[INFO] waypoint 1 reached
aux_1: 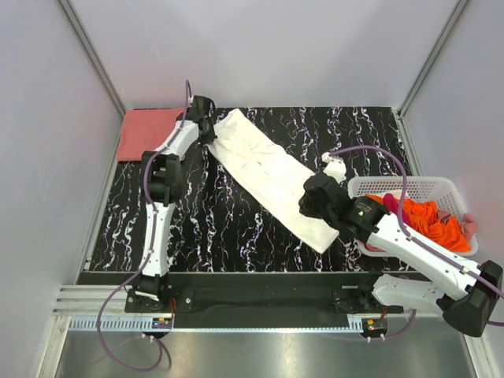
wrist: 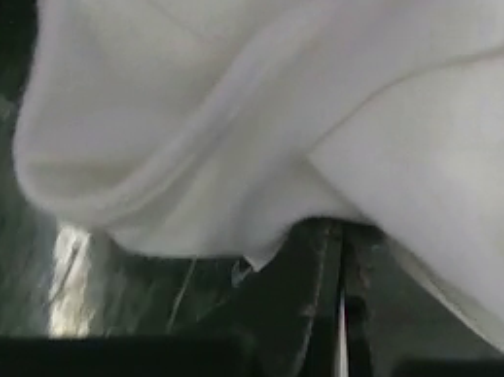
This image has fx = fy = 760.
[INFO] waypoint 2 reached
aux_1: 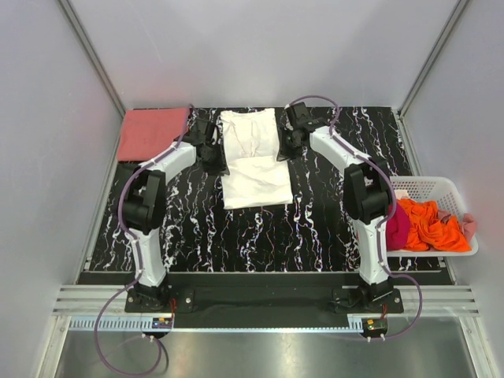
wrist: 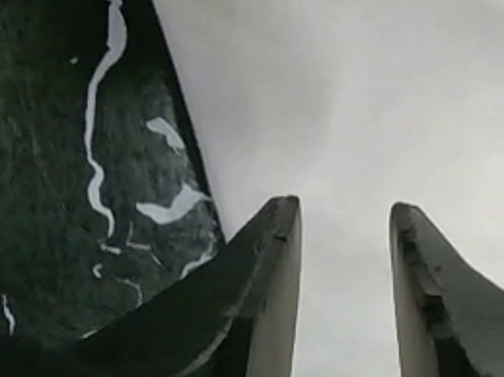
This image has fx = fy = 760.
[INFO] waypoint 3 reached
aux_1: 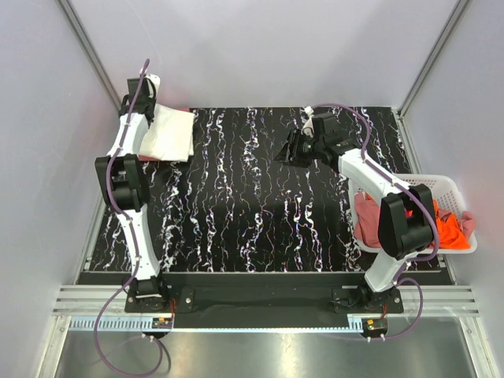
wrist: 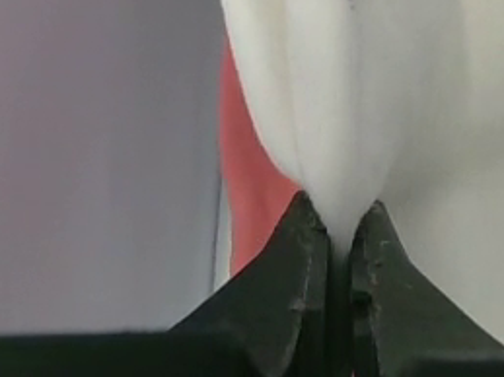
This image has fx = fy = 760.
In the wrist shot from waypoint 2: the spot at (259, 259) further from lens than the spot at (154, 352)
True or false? True.
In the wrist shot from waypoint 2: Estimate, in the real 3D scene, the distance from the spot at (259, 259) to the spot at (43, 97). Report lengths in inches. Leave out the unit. 3.5
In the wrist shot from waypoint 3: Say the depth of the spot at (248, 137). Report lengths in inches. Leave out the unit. 11.9
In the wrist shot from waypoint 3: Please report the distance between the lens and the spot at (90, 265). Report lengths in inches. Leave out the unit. 13.2
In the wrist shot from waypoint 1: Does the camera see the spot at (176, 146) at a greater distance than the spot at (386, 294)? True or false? True.
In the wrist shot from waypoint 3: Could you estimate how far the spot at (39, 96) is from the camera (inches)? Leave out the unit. 11.9
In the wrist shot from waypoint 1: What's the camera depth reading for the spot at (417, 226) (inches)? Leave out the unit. 4.8
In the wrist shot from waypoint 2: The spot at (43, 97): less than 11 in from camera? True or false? True.
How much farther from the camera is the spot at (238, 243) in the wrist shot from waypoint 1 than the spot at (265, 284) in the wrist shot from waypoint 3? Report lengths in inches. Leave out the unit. 1.6
